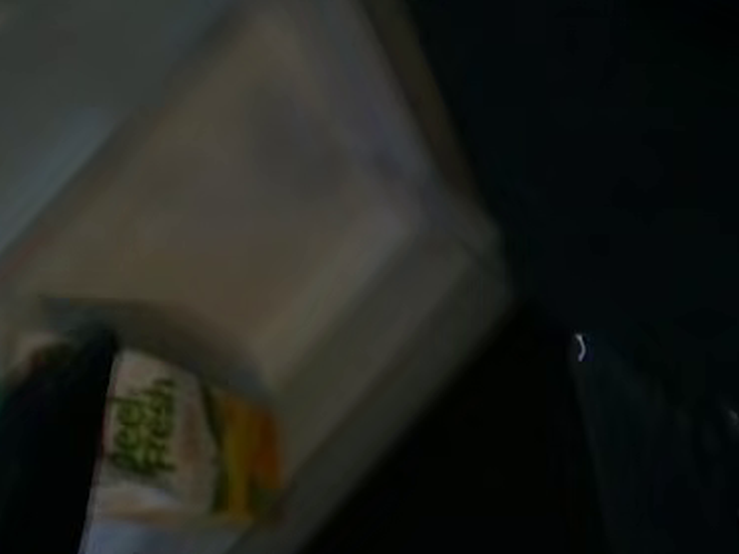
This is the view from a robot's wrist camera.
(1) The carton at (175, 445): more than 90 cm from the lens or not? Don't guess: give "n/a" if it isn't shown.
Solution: no
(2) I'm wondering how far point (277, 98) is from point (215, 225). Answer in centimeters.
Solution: about 8.4 cm
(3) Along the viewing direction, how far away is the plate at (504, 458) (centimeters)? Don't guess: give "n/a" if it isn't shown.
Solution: n/a
